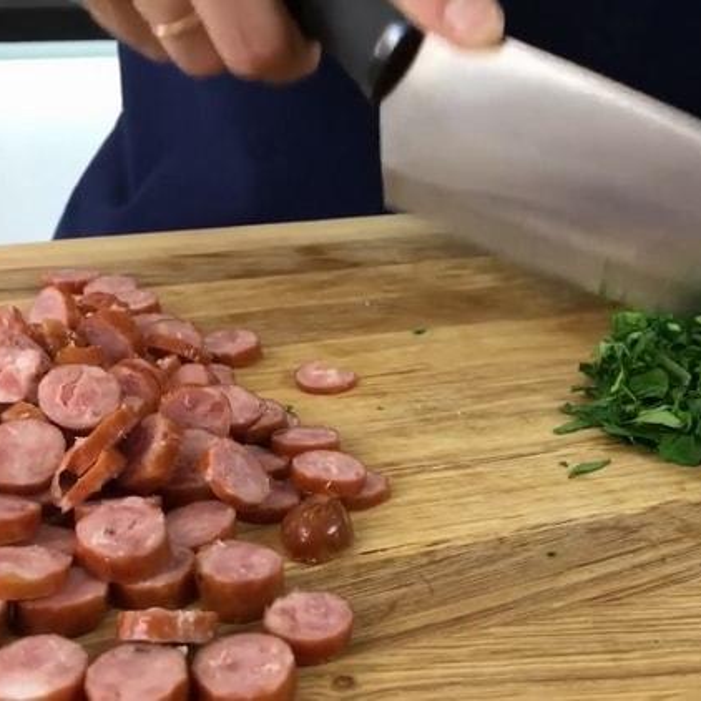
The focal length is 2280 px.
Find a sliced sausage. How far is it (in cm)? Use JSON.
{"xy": [166, 627], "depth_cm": 52.5}
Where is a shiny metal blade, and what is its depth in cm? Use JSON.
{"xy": [686, 218], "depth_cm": 63.6}
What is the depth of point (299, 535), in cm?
56.5
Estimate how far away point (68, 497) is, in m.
0.56
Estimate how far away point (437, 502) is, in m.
0.60
